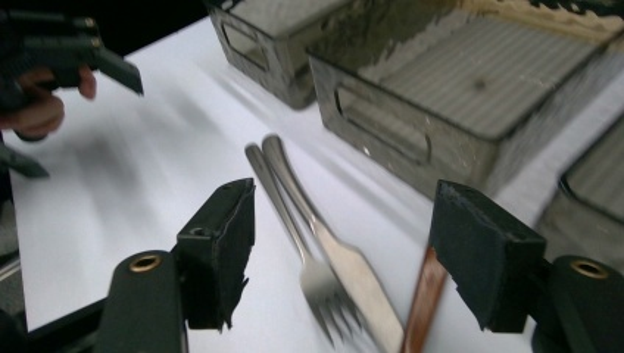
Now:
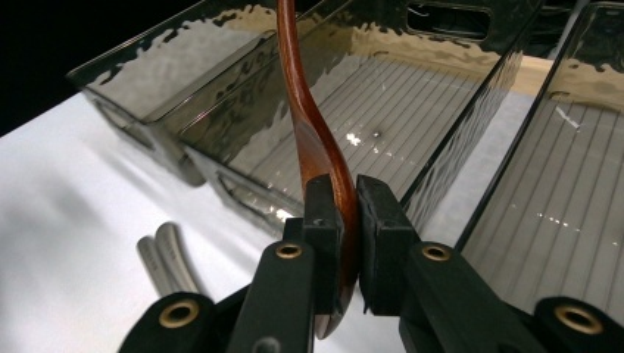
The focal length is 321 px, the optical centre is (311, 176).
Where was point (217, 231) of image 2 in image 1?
[316, 147]
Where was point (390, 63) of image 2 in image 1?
[499, 23]
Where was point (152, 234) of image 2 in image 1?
[257, 142]
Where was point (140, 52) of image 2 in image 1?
out of view
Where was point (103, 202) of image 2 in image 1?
[217, 113]
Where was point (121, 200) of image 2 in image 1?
[232, 114]
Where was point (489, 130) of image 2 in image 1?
[601, 93]
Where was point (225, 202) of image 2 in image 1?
[328, 125]
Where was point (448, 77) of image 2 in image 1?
[562, 40]
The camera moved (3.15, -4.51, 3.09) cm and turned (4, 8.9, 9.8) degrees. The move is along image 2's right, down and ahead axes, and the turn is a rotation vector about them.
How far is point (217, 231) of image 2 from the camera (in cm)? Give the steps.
In image 1: (316, 147)
Lens distortion: small
Corrected for the turn = (316, 147) rotated by (-4, -8.9, -9.8) degrees = (263, 173)
Parallax in y = 173 − 231 = -58 px
Pixels from centre = 173 − 176 = -3 px
Depth = (focal length × move down − pixels from centre × move ahead) ÷ parallax = (321 × (-4.51) − (-3) × 3.09) ÷ (-58) = (-1447.71 − (-9.27)) ÷ (-58) = -1438.44 ÷ (-58) = 24.8 cm
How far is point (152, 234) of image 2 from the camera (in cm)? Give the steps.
In image 1: (257, 142)
Lens distortion: small
Corrected for the turn = (257, 142) rotated by (-4, -8.9, -9.8) degrees = (201, 178)
Parallax in y = 178 − 234 = -56 px
Pixels from centre = 178 − 176 = 2 px
Depth = (focal length × move down − pixels from centre × move ahead) ÷ parallax = (321 × (-4.51) − 2 × 3.09) ÷ (-56) = (-1447.71 − 6.18) ÷ (-56) = -1453.89 ÷ (-56) = 26.0 cm
